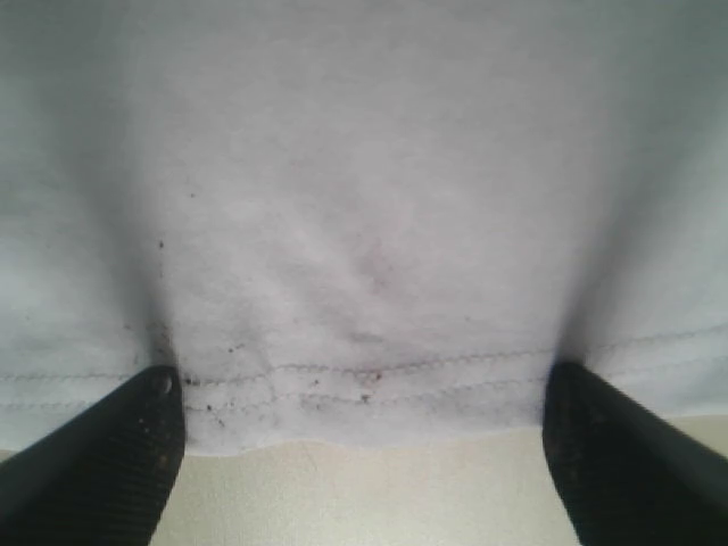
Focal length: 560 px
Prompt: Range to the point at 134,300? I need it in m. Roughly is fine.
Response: The point at 134,300 sits about 0.12 m away.

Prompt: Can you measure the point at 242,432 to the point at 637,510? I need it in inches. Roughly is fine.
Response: approx 3 in

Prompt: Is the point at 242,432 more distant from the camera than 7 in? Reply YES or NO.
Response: NO

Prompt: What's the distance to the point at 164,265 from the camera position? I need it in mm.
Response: Somewhere near 113 mm.

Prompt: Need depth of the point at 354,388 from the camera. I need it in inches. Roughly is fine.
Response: About 5 in.

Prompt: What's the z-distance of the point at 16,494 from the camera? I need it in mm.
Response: I'd say 71 mm.

